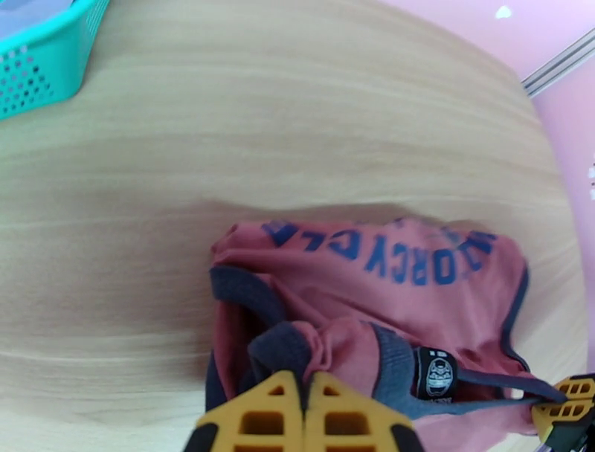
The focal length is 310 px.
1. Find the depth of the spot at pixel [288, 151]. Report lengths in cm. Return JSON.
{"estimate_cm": 23.0}
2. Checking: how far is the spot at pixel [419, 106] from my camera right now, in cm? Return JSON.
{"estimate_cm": 30.2}
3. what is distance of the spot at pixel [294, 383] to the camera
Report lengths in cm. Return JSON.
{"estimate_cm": 8.0}
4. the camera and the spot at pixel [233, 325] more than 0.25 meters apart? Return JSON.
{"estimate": false}
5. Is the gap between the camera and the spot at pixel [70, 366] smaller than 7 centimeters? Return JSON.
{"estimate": false}
